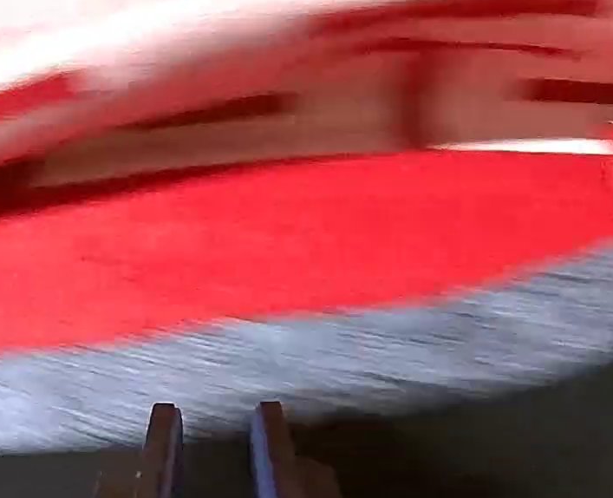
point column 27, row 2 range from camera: 14.0cm
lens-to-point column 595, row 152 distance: 23.7cm
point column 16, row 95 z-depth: 16.2cm
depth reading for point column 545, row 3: 16.5cm
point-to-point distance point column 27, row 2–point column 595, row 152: 25.3cm
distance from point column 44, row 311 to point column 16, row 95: 9.0cm
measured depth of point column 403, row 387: 16.7cm
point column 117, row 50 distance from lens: 15.7cm
